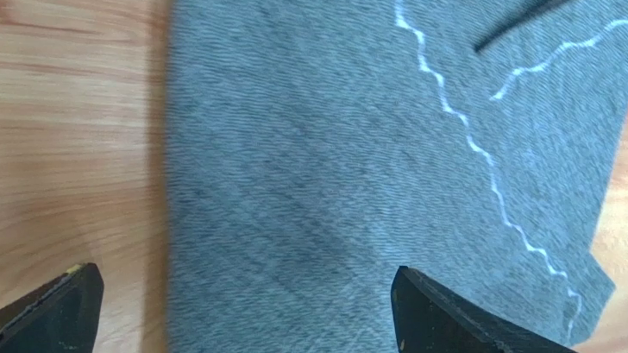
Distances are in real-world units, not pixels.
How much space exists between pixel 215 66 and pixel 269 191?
0.038 meters

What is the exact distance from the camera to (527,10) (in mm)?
241

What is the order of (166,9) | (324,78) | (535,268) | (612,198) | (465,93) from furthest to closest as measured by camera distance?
1. (612,198)
2. (535,268)
3. (465,93)
4. (324,78)
5. (166,9)

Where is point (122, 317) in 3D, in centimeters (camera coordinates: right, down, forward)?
(-5.5, 4.1, 15.4)

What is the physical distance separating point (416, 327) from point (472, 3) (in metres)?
0.138

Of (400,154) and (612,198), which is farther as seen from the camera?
(612,198)

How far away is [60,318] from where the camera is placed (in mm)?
110

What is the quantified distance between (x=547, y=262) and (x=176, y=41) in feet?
0.648

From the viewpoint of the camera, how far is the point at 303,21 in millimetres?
167

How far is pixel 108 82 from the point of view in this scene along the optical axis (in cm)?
14.2

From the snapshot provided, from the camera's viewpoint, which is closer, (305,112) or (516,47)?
(305,112)

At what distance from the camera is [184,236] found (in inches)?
5.95

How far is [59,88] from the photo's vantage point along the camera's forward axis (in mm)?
135

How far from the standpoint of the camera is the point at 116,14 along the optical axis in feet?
0.463

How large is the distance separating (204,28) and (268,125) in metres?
0.032

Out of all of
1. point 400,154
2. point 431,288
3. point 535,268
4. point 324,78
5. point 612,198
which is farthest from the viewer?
point 612,198

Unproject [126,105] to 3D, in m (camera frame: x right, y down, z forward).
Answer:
(-0.050, -0.019, 0.146)

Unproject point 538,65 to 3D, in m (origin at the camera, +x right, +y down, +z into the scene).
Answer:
(0.090, -0.044, 0.240)

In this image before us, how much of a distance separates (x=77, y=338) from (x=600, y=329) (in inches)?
12.43

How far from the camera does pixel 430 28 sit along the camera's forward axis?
0.666ft

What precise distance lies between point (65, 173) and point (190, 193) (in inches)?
1.30

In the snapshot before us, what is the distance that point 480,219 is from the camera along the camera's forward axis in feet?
0.751

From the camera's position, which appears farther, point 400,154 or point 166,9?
point 400,154
